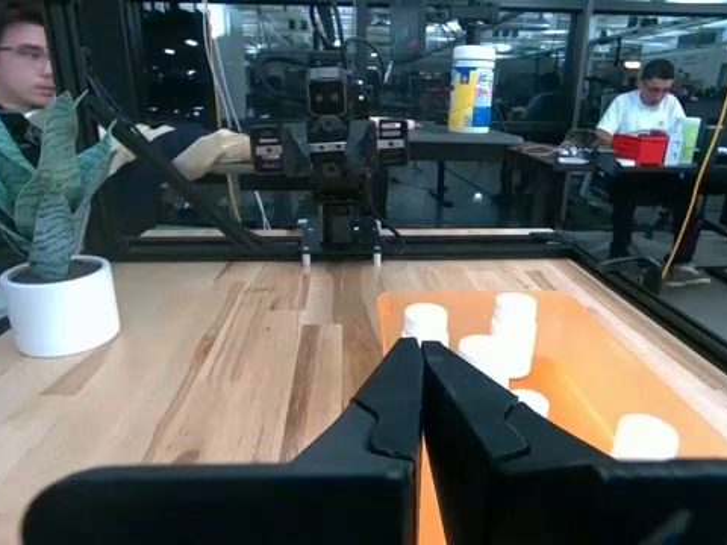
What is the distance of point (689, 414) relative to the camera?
0.297m

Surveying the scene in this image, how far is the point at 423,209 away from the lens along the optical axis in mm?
3251

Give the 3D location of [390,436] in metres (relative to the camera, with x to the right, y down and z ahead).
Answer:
(0.003, 0.021, 0.064)

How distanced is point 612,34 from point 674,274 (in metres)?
1.645

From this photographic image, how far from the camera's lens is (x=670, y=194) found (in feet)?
8.522

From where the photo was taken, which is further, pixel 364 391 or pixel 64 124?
pixel 64 124

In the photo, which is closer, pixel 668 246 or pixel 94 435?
pixel 94 435

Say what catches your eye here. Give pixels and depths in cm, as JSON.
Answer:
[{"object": "table", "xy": [235, 330], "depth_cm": 54.1}]

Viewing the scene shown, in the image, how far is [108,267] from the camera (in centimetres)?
50.9

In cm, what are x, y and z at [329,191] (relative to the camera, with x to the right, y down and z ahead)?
(-5.0, -12.1, 73.7)

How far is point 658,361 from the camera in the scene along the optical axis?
1.571 ft

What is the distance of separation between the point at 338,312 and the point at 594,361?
28.6cm

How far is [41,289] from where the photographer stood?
1.506ft

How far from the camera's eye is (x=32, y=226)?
45.0cm

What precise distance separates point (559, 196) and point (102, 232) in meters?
2.152

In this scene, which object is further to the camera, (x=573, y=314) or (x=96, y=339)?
(x=96, y=339)

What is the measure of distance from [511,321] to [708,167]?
8.584ft

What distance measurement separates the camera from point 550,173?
7.694 feet
